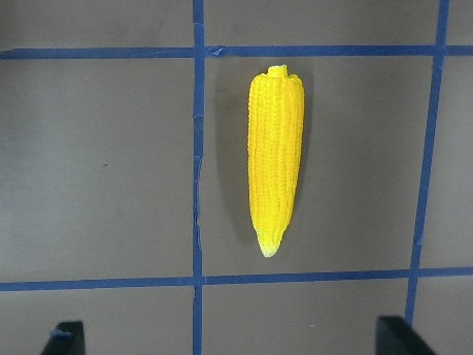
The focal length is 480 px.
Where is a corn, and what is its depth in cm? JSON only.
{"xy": [275, 91], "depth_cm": 42.2}
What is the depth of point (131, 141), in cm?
47.0
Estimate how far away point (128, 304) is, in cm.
51.3
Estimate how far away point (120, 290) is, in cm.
50.8
